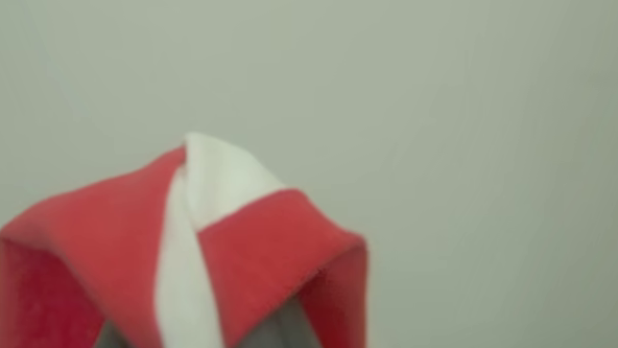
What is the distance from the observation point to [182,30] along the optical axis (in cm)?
44.7

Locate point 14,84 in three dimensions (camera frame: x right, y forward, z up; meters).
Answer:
(-0.252, 0.413, 0.080)

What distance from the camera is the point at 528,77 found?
1.770 feet

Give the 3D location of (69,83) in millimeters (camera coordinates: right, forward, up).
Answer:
(-206, 427, 81)

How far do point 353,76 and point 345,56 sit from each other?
2.0 centimetres

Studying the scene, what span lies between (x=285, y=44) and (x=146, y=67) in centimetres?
12.5

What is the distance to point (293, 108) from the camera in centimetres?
49.0

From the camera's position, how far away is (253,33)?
466 mm

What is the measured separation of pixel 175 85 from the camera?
453 mm

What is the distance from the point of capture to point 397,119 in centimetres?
51.8

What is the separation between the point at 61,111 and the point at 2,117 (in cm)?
5.2

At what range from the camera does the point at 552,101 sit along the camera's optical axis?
549mm

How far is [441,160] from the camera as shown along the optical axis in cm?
53.7

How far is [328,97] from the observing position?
1.630ft

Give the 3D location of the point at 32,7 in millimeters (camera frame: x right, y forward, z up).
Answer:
(-230, 409, 143)
